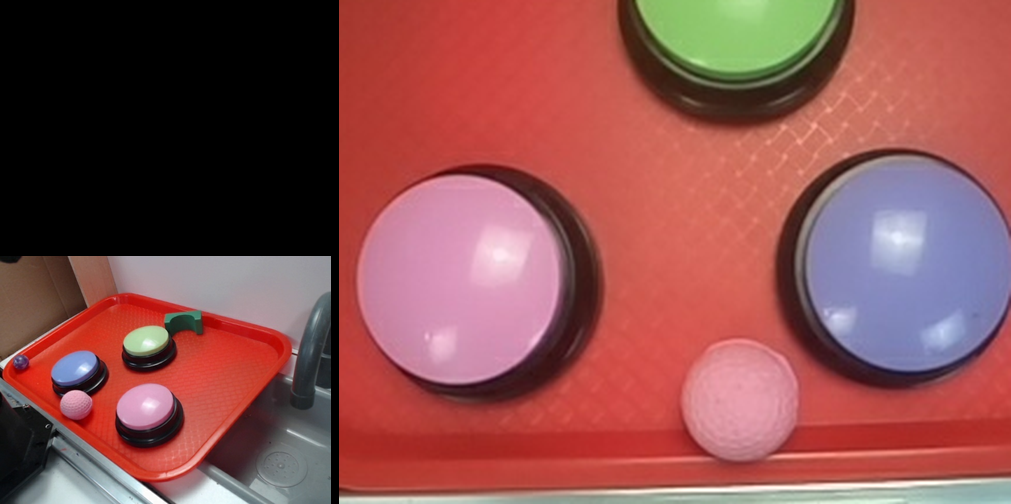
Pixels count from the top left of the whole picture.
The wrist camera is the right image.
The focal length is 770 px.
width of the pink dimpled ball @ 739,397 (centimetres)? About 4.1 centimetres.
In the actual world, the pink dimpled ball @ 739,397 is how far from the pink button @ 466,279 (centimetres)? About 9.8 centimetres.
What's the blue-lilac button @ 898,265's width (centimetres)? About 7.5 centimetres.
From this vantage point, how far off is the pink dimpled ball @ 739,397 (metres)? About 0.260 metres.
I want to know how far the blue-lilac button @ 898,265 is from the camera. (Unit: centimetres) About 25.6 centimetres.
